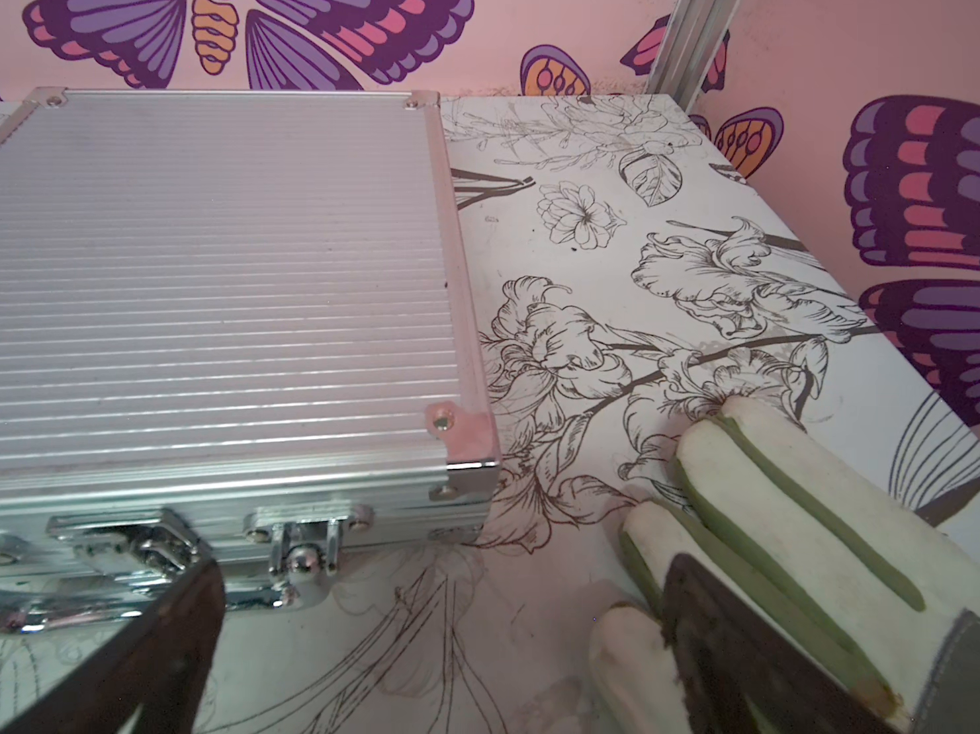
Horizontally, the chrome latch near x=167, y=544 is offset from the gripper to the left.
